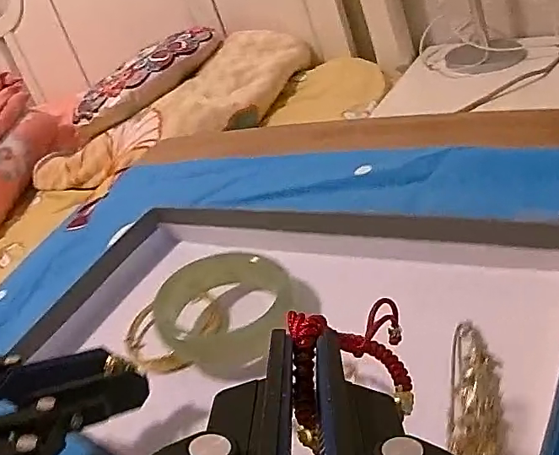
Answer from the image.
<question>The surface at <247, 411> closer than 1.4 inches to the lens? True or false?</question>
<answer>False.</answer>
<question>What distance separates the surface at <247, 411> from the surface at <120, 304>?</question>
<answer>10.7 inches.</answer>
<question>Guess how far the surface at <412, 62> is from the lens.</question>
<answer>38.6 inches.</answer>
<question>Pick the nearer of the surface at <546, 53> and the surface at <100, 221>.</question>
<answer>The surface at <100, 221>.</answer>
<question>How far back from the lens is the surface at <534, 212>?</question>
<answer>10.7 inches.</answer>
